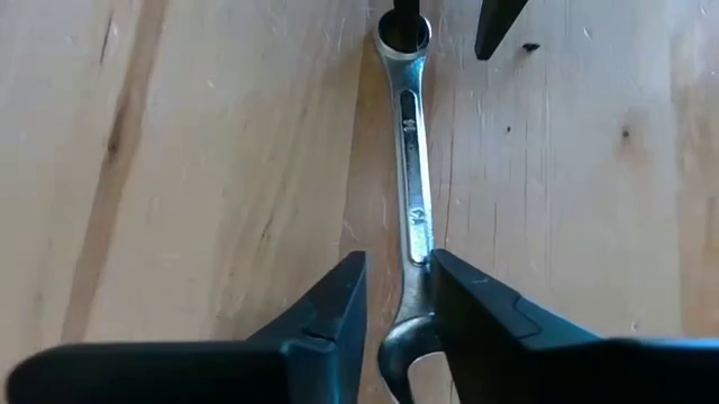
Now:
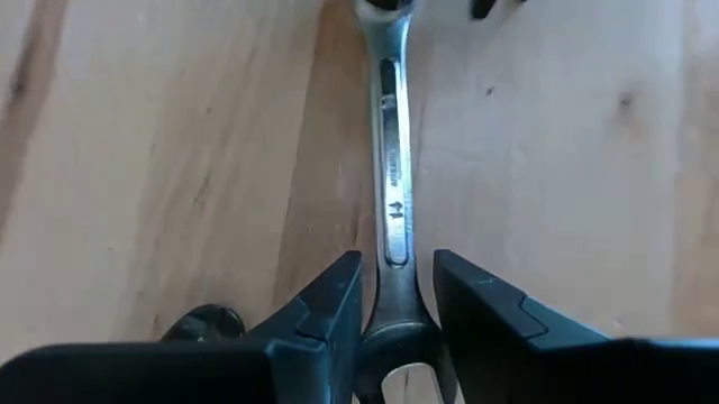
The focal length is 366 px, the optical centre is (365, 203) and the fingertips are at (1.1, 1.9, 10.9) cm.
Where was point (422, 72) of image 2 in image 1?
[449, 112]
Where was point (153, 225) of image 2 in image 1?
[227, 257]
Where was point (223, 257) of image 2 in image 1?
[288, 282]
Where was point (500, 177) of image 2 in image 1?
[521, 202]
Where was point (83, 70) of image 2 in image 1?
[164, 128]
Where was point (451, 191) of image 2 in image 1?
[480, 215]
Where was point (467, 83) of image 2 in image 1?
[488, 121]
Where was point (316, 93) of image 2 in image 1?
[360, 135]
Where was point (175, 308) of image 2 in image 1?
[249, 326]
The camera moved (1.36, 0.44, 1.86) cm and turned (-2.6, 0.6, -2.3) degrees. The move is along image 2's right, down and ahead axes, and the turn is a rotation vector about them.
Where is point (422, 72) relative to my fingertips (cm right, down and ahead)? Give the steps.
Same point in image 1: (449, 112)
Lens distortion: small
Without the rotation = (449, 112) rotated by (2.6, -0.6, 2.3) degrees = (450, 98)
Shift in x = 450 − 422 = 28 px
Pixels from centre = 450 − 365 = 85 px
Depth = (focal length × move right − pixels from centre × move ahead) ÷ shift = (366 × 1.36 − 85 × 1.86) ÷ 28 = (497.76 − 158.1) ÷ 28 = 339.66 ÷ 28 = 12.1 cm
Right of the camera = (x − centre x) × depth ÷ focal length = (422 − 365) × 12.1 ÷ 366 = 1.9 cm
Down from the camera = (y − centre y) × depth ÷ focal length = (72 − 203) × 12.1 ÷ 366 = -4.3 cm
From the fingertips = (right, down, depth) − fingertips = (1.9, -4.3, 12.1) − (1.1, 1.9, 10.9) = (0.8, -6.2, 1.2) cm
Between the fingers? no
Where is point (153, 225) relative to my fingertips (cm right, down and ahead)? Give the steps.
Same point in image 1: (227, 257)
Lens distortion: small
Without the rotation = (227, 257) rotated by (2.6, -0.6, 2.3) degrees = (222, 235)
Shift in x = 222 − 153 = 69 px
Pixels from centre = 222 − 365 = -143 px
Depth = (focal length × move right − pixels from centre × move ahead) ÷ shift = (366 × 1.36 − (-143) × 1.86) ÷ 69 = (497.76 − (-265.98)) ÷ 69 = 763.74 ÷ 69 = 11.1 cm
Right of the camera = (x − centre x) × depth ÷ focal length = (153 − 365) × 11.1 ÷ 366 = -6.4 cm
Down from the camera = (y − centre y) × depth ÷ focal length = (225 − 203) × 11.1 ÷ 366 = 0.7 cm
From the fingertips = (right, down, depth) − fingertips = (-6.4, 0.7, 11.1) − (1.1, 1.9, 10.9) = (-7.5, -1.2, 0.2) cm
Between the fingers? no
